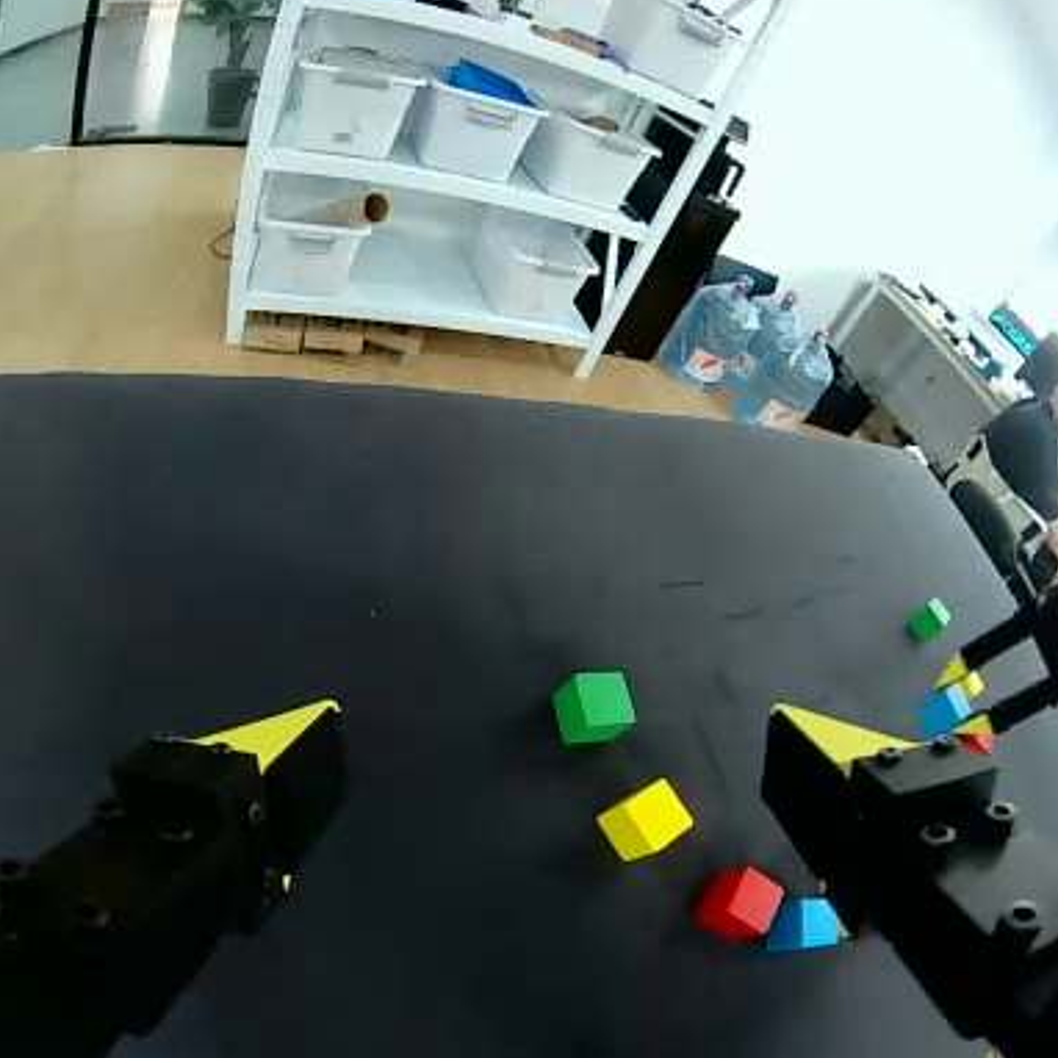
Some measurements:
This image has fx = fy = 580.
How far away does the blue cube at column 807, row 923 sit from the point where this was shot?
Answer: 23.1 centimeters
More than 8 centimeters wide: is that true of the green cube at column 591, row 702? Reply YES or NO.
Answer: NO
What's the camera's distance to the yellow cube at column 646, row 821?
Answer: 24.9 centimeters
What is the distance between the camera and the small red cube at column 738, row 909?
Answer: 22.9 centimeters
